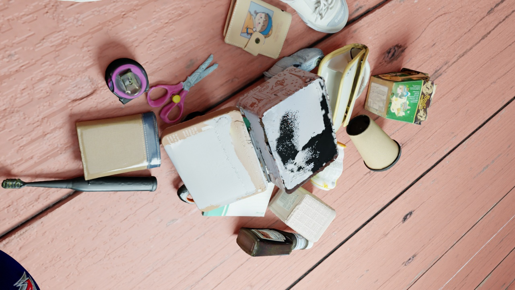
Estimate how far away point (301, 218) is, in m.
0.759
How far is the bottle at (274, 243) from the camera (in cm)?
81.2
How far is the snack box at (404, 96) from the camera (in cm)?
82.5
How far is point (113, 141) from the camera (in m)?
0.542
